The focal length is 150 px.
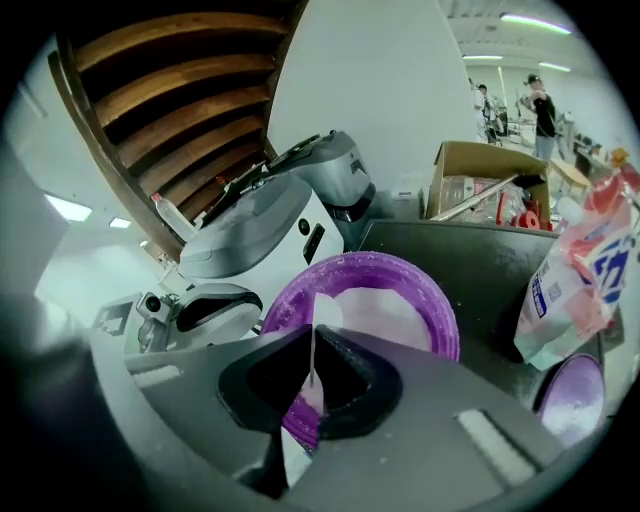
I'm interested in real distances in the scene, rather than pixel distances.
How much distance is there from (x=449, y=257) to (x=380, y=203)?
120.8 cm

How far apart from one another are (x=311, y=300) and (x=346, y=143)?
93.9cm

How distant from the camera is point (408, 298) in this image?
0.135 meters

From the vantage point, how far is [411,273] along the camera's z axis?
11.5cm

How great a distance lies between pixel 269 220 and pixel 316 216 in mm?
196

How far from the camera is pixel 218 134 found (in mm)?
872

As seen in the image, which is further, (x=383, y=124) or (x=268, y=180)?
(x=383, y=124)

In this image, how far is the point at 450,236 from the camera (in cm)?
27.3

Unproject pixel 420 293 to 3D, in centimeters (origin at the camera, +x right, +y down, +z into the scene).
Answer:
(8.9, 3.6, 11.4)

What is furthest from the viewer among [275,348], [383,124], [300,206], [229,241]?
[383,124]

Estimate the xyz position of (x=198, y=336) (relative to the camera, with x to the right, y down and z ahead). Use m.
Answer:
(-0.103, 0.072, 0.100)

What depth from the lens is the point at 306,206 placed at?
0.469 meters

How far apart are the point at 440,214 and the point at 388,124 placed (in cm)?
84.0

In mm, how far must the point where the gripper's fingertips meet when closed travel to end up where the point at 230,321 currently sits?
65

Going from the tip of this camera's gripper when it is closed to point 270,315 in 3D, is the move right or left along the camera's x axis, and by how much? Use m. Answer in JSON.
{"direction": "left", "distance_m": 0.043}

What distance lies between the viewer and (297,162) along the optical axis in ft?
2.456

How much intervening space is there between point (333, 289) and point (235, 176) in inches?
66.69

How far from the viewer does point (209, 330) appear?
10.2cm

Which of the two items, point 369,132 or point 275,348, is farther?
point 369,132

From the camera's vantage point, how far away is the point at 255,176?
0.389 m

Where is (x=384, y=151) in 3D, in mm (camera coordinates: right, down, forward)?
(498, -757, 954)

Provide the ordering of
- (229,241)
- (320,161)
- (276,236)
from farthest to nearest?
1. (320,161)
2. (276,236)
3. (229,241)

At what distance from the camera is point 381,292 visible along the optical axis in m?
0.163

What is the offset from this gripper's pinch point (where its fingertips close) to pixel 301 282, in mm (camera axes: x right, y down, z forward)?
(-12, -19, 61)

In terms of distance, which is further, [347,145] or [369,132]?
[369,132]

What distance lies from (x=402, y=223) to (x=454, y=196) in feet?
1.490

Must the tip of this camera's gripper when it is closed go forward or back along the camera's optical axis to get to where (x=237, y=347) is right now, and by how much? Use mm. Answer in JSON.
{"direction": "back", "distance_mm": 46}
